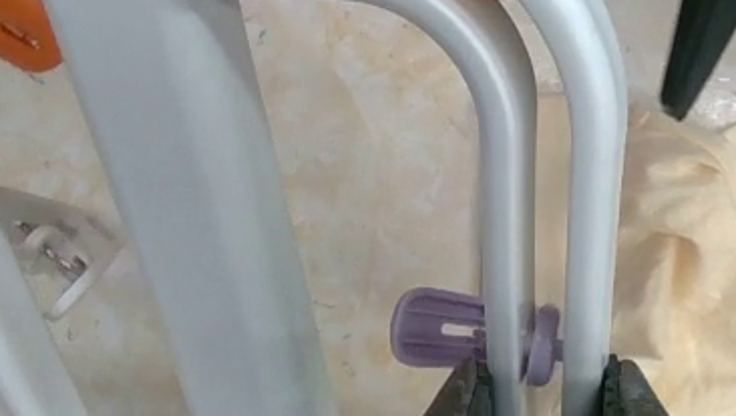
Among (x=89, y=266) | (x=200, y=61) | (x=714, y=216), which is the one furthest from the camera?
(x=89, y=266)

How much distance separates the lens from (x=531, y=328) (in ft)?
0.424

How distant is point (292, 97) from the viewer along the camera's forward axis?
0.374 m

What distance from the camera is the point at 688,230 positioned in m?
0.320

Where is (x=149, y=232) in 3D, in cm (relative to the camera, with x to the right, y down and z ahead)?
(-3.3, 0.4, 14.4)

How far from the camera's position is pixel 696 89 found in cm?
19.8

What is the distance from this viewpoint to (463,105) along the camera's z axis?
36.8 centimetres

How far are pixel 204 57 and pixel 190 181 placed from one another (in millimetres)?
19

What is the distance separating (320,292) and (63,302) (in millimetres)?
93

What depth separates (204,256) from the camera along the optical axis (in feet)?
0.468

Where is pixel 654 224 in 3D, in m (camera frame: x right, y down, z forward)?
(0.111, 0.006, 0.326)

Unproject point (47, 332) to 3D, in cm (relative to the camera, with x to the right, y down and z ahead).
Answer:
(-6.2, 2.5, 18.6)

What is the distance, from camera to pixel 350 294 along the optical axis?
1.188 feet

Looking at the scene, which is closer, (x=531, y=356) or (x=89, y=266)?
(x=531, y=356)

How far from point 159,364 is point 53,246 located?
0.062 meters

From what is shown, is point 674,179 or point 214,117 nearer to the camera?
point 214,117

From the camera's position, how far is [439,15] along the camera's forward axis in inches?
4.28

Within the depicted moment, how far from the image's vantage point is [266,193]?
141mm

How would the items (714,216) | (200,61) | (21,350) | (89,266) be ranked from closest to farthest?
(200,61)
(21,350)
(714,216)
(89,266)

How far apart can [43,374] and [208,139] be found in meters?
0.077

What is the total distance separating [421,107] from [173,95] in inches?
9.66

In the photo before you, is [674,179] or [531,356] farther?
[674,179]

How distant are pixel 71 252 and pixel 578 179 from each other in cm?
29.7
